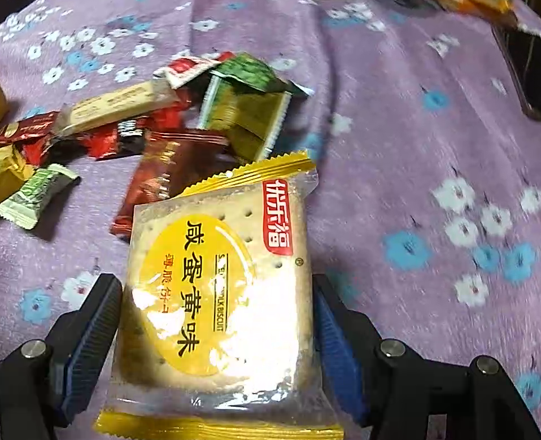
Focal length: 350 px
How far does pixel (x=425, y=142) lie from the point of view of this shot (metres)?
Answer: 0.213
Between pixel (x=321, y=194) and the yellow biscuit packet at (x=217, y=304), which is further from where the shot was taken?
Answer: pixel (x=321, y=194)
which is deeper pixel (x=151, y=317) or pixel (x=349, y=274)
Answer: pixel (x=349, y=274)
how much further back is pixel (x=379, y=243) compared to pixel (x=309, y=357)
In metres, please.
Answer: 0.088
What's the range from the camera to pixel (x=179, y=339) (metres)?
Answer: 0.097
